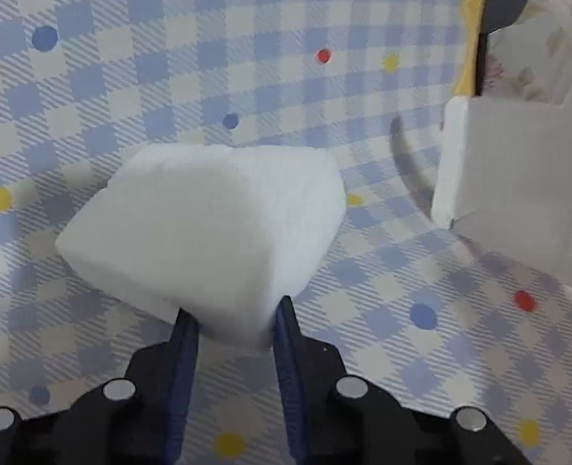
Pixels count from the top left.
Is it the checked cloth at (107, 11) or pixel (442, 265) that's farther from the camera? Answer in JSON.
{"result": "pixel (442, 265)"}
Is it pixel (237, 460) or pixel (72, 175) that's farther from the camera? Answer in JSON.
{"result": "pixel (72, 175)"}
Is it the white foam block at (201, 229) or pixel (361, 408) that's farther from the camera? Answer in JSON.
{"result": "white foam block at (201, 229)"}
